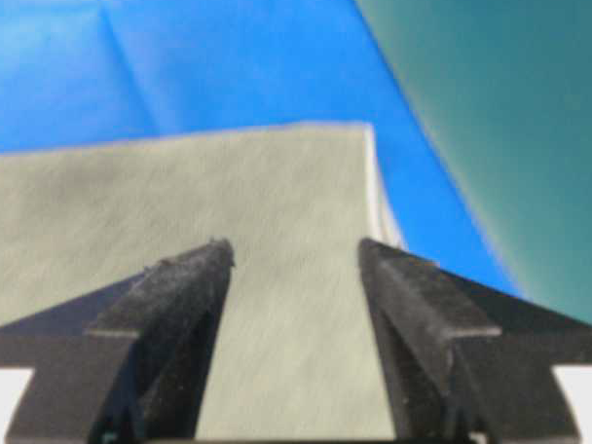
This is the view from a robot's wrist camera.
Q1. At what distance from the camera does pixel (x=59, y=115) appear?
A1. About 37.0 centimetres

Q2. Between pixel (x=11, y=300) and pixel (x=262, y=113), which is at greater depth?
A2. Pixel (x=262, y=113)

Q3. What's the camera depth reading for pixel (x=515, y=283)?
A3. About 37.4 centimetres

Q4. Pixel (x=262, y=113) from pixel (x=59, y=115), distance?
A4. About 11.9 centimetres

